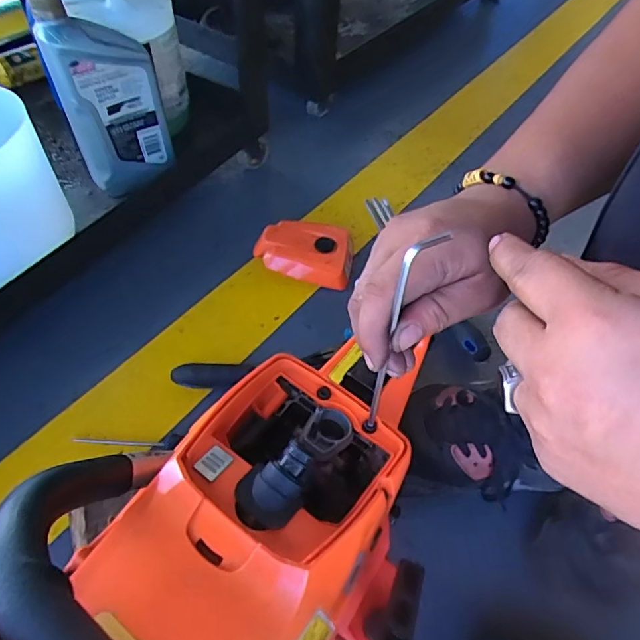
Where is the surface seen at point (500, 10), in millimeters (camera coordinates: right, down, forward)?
(549, -943, 1519)

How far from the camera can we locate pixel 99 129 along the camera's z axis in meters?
0.57

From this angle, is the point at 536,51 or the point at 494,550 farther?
the point at 536,51

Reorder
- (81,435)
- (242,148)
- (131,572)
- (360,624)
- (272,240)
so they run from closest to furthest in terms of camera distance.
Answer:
(131,572) < (360,624) < (81,435) < (272,240) < (242,148)

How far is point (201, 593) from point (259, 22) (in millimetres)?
978

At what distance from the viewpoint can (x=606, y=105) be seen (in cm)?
30.3

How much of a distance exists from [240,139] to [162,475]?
587 mm

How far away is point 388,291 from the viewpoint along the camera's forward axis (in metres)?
0.26

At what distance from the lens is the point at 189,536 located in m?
0.25

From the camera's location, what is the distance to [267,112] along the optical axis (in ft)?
2.55

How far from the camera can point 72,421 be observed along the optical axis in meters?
0.52

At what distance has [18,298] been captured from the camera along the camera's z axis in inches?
19.49

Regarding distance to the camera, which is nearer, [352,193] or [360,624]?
[360,624]

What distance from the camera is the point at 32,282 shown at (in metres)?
0.50

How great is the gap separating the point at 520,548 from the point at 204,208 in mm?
545

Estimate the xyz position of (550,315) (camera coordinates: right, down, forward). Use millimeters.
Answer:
(88, -2, 191)

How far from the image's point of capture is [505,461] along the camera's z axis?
453 millimetres

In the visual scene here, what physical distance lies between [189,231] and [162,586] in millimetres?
495

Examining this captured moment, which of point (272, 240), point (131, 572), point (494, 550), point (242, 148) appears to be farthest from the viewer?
point (242, 148)

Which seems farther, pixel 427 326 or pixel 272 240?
pixel 272 240

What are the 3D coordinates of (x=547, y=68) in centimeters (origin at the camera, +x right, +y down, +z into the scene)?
(47.2, -52.4, 103.8)
